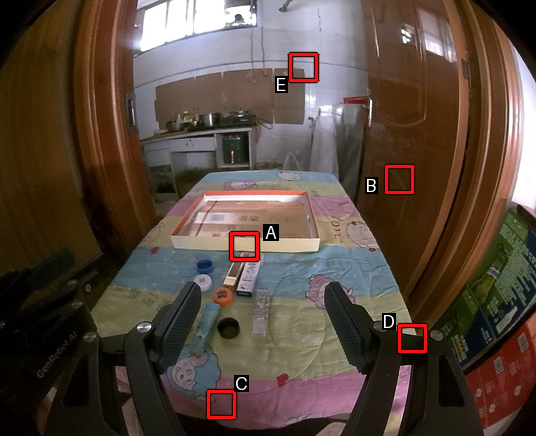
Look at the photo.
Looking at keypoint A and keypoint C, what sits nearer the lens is keypoint C.
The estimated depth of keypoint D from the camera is 6.2 cm.
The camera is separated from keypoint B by 70.0 cm.
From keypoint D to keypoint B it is 84.2 cm.
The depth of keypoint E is 168.8 cm.
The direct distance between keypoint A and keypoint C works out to 27.8 cm.
